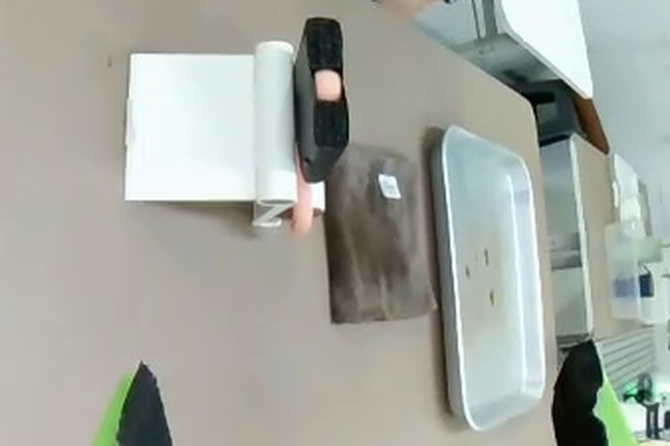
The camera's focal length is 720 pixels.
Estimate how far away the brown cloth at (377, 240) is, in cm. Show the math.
Physical span ≈ 16.8 cm
Opposite edges: (370, 148), (384, 320)
Span in pixels = sqrt((384 - 370)^2 + (320 - 148)^2) = 173 px
Distance = focal length * physical span / span in pixels = 720 * 16.8 / 173 = 69.9 cm
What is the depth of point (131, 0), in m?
0.50
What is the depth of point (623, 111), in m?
3.72
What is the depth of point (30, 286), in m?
0.39
